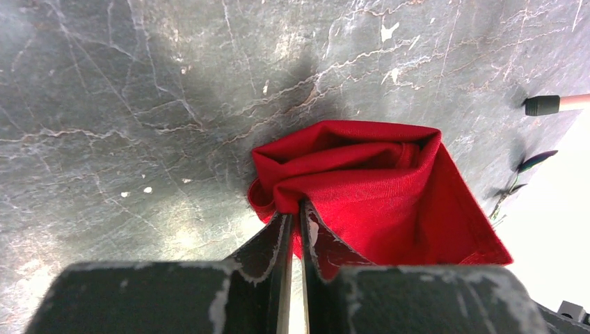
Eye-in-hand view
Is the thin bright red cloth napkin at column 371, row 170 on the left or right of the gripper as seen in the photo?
Right
